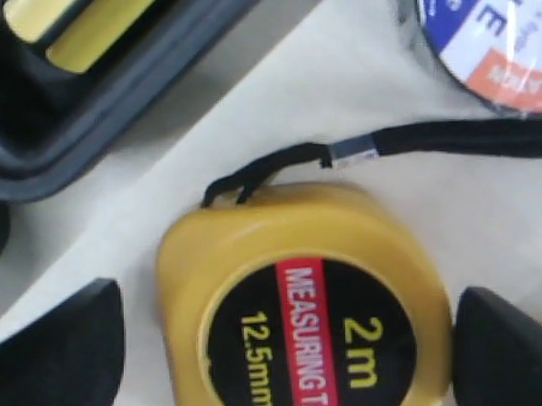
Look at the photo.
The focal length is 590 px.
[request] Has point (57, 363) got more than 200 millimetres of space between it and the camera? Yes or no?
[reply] no
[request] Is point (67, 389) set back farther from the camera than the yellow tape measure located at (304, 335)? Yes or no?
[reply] no
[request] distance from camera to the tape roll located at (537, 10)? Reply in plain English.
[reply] Depth: 100 millimetres.
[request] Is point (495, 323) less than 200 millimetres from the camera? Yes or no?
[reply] yes
